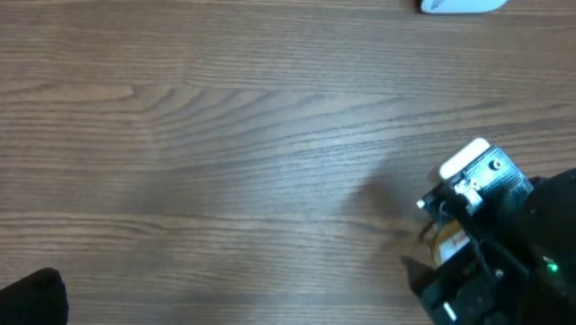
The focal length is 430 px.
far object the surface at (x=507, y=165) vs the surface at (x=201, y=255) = the surface at (x=201, y=255)
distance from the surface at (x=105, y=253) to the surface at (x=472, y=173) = 0.318 metres
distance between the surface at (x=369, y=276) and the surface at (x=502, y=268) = 0.165 metres
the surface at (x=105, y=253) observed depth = 0.397 metres
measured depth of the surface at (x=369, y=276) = 0.414 metres
